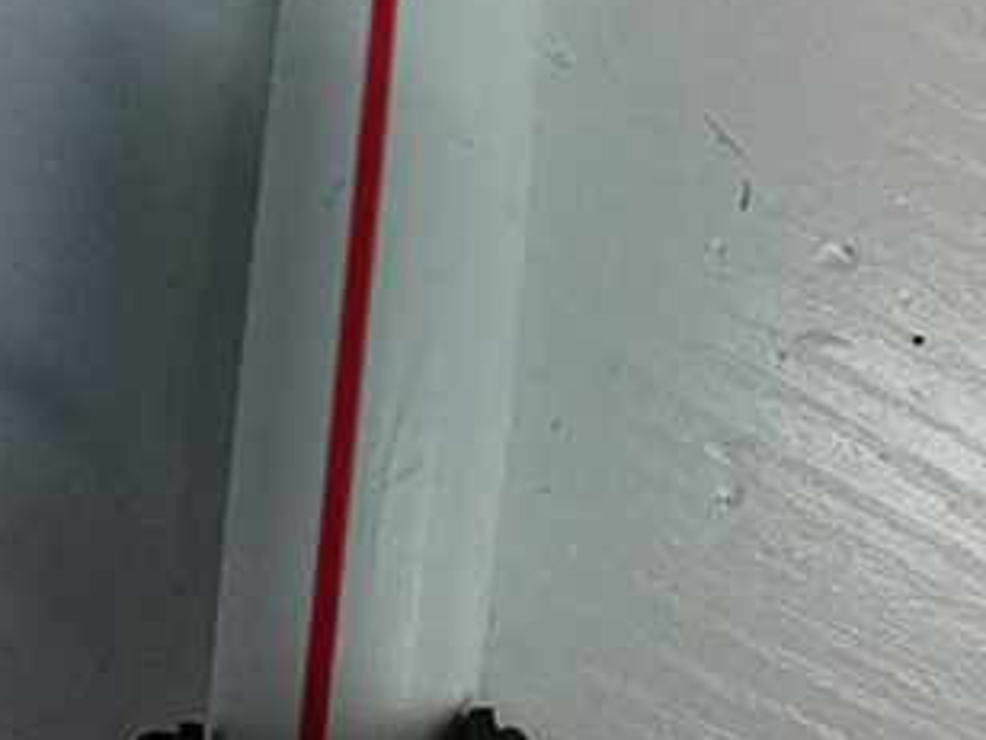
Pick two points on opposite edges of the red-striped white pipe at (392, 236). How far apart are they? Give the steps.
Actual size ~ 2.8 cm
Endpoints: (256, 223), (523, 249)
Size in the image = sqrt((523 - 256)**2 + (249 - 223)**2) = 268 px
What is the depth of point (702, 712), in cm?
10.3
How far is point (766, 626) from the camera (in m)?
0.103
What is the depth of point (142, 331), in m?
0.122
